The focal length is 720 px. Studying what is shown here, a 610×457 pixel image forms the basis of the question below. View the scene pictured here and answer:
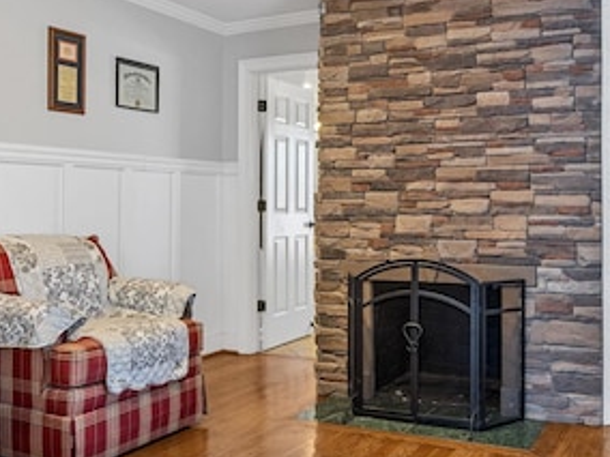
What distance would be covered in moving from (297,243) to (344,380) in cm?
179

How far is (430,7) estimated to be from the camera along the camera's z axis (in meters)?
3.85

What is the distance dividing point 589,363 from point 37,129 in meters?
3.14

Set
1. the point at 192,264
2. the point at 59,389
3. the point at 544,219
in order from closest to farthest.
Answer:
1. the point at 59,389
2. the point at 544,219
3. the point at 192,264

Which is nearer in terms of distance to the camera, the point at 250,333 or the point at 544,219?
the point at 544,219

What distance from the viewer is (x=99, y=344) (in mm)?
3108

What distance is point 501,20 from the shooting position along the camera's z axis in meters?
3.66

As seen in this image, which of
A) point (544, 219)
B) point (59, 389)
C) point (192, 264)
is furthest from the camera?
point (192, 264)

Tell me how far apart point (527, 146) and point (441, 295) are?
0.89 meters

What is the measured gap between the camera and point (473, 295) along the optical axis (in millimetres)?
3480

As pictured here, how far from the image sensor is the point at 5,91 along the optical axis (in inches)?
150

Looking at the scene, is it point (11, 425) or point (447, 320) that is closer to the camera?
point (11, 425)

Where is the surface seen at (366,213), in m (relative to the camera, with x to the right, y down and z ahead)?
(0.36, -0.09, 4.11)

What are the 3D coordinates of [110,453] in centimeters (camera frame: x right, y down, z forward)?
(-82, 95, 318)

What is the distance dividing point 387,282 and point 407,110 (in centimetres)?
96

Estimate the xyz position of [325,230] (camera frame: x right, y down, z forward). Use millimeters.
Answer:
(128, 7, 4242)

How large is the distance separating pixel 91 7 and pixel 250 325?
245 cm

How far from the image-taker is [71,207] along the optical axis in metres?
4.17

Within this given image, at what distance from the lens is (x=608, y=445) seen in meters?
3.25

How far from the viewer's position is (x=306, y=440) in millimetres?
3414

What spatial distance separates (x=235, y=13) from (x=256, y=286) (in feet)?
6.45

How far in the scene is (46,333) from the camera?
3.04 metres

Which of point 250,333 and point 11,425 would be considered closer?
point 11,425
